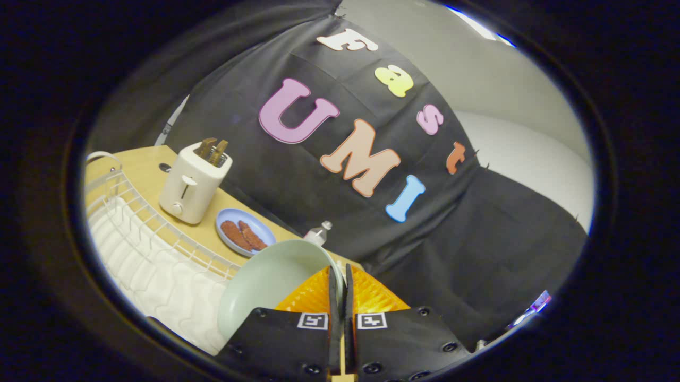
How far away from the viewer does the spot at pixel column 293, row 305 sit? roughly 7.9cm
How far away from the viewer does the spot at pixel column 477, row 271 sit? roughly 75.9cm
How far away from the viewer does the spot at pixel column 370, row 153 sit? roughly 81.2cm
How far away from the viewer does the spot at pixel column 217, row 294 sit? roughly 20.7cm
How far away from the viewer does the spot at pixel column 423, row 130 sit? roughly 88.4cm
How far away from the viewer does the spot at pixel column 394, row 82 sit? roughly 74.7cm
